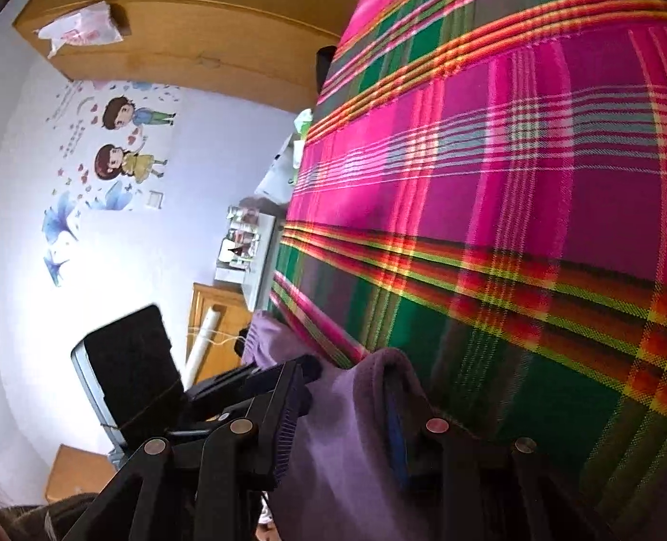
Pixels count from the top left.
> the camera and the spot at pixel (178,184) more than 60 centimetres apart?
yes
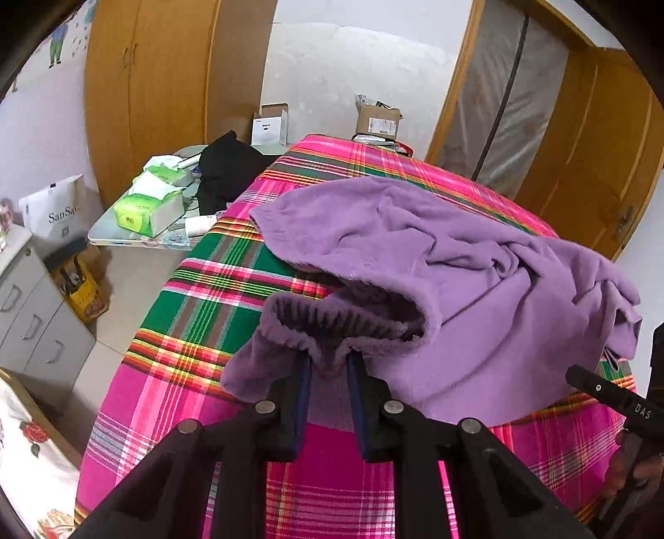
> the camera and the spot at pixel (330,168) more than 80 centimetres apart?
no
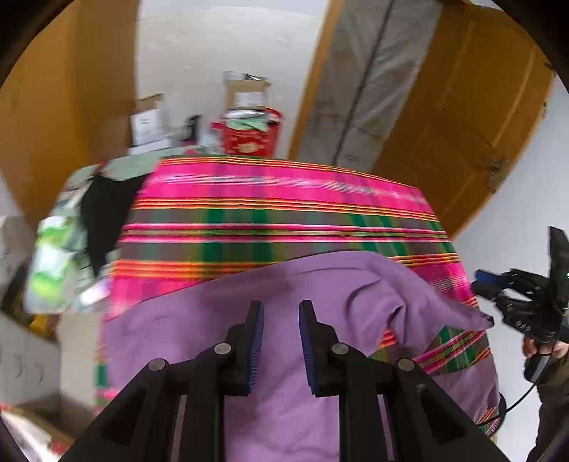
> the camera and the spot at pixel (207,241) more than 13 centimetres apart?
yes
